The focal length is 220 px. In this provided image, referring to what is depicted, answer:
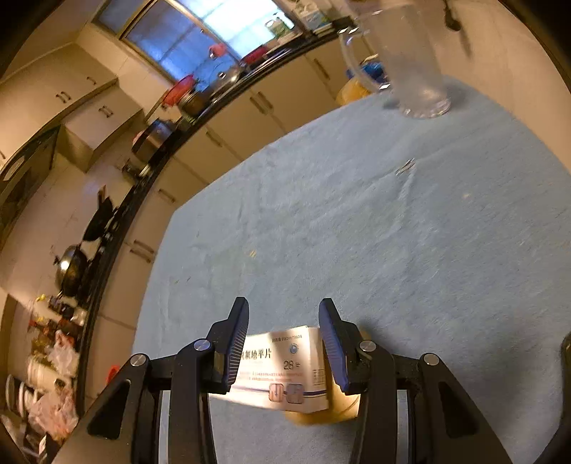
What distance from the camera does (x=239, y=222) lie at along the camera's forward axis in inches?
12.17

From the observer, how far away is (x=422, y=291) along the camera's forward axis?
129 millimetres

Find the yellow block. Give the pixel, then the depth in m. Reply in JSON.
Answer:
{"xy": [339, 407], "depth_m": 0.097}

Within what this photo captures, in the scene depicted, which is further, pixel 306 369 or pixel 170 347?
pixel 170 347

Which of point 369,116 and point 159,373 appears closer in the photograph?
point 159,373

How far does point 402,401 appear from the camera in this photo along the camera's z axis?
0.309 feet

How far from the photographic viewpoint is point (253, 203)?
314 millimetres

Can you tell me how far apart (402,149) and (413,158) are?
0.86 inches

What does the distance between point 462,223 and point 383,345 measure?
4.46 inches

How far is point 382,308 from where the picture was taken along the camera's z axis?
0.142m

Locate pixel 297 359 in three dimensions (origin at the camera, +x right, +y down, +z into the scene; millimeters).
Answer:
(8, 62, 108)

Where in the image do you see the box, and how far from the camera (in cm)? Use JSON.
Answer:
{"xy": [282, 371], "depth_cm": 11.1}

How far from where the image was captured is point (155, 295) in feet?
1.205

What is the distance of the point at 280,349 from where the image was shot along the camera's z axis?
121 mm

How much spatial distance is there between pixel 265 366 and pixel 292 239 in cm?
13.7

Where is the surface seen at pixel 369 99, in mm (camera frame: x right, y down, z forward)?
(150, -248, 287)

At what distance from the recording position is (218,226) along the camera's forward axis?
1.122 feet

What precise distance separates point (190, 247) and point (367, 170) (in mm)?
308

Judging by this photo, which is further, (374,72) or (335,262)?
(374,72)

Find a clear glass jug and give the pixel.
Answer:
[407,61]
